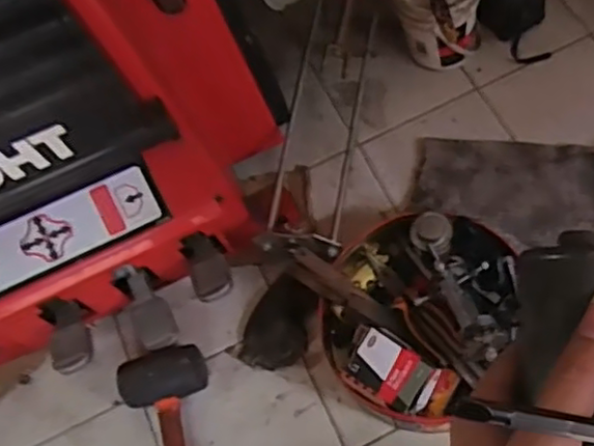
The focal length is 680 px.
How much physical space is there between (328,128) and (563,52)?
374 mm

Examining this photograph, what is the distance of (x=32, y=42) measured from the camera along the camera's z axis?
62.0 centimetres

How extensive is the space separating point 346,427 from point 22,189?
421mm

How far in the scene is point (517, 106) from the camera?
96.8 cm

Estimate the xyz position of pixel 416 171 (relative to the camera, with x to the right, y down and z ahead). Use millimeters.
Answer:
(169, -71, 947)

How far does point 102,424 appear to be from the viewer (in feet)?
2.951

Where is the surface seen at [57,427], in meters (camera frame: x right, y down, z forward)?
(-0.283, 0.257, 0.920)

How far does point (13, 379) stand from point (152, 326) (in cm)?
19.6

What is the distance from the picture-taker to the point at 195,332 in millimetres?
900

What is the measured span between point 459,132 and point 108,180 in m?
0.502

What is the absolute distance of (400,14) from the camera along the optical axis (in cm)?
98.6

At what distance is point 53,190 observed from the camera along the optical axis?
2.418ft

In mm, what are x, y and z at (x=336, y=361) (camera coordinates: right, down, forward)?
(52, 171, 844)

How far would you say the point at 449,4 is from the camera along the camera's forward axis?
0.924m

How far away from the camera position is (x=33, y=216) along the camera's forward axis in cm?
74.6

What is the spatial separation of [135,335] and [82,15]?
459mm

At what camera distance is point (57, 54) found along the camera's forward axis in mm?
639

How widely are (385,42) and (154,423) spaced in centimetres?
60.6
